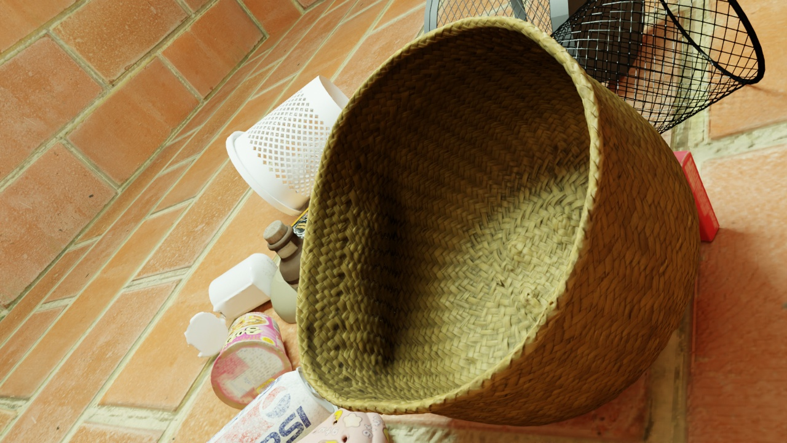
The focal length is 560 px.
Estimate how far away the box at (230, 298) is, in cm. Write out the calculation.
Edges: (271, 258), (187, 343)
Actual span: about 18.8 cm
Apparent span = sqrt((271 - 187)^2 + (343 - 258)^2) = 120 px
Depth = focal length * actual span / apparent span = 560 * 18.8 / 120 = 87.7 cm
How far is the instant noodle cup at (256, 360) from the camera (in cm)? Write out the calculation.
Edges: (212, 386), (280, 332)
Actual span: about 11.3 cm
Apparent span = sqrt((280 - 212)^2 + (386 - 332)^2) = 87 px
Depth = focal length * actual span / apparent span = 560 * 11.3 / 87 = 72.7 cm
